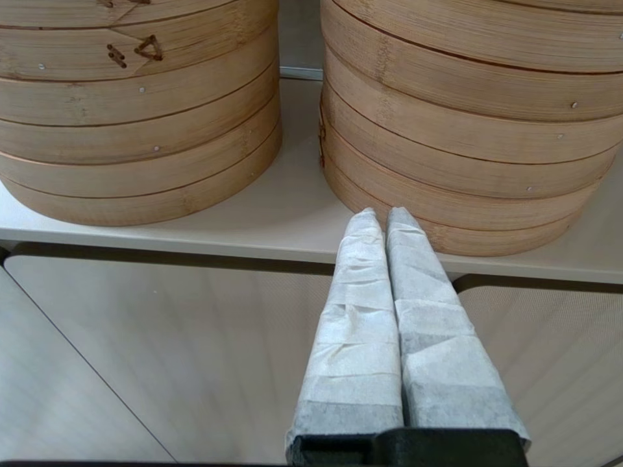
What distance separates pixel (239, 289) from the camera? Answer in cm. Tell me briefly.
32.3 centimeters, roughly.

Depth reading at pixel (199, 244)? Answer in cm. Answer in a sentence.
It's about 30.5 centimeters away.

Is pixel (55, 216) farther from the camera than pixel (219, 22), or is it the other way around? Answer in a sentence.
Pixel (55, 216) is more distant.

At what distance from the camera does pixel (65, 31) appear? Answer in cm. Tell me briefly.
Estimated at 23.6 centimeters.

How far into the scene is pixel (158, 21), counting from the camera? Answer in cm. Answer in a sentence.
It's about 24.6 centimeters away.

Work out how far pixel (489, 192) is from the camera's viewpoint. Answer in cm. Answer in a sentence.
Pixel (489, 192) sits about 23.1 centimeters away.

